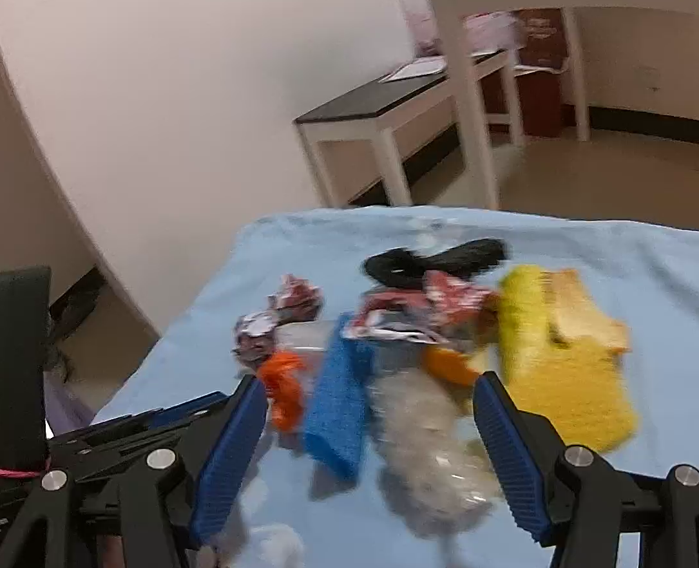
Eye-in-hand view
Could you tell me how far apart the surface at (507,21) and the surface at (388,402) really are in inches? Reply in plain English. The distance is about 61.6 in.
What's the distance between the surface at (660,105) and the surface at (417,440) in inches? Reply in plain English. Approximately 72.0 in.
depth from camera for the surface at (161,501)
Give it in inches. Reply in plain English. About 2.5 in from the camera.
What's the depth of the surface at (556,489) in this frame in inches? Reply in plain English. 2.6 in.
How far are the surface at (161,501) and the surface at (189,274) from each other in inches? Reply in plain English. I get 38.3 in.
What's the depth of the surface at (417,440) in this frame in inches? Reply in plain English. It's roughly 6.3 in from the lens.
Which object has the greater depth, the surface at (660,105) or the surface at (189,274)? Reply in plain English. The surface at (660,105) is the farther one.
Which is the far one, the surface at (388,402) or the surface at (507,21)? Reply in plain English. The surface at (507,21) is further.
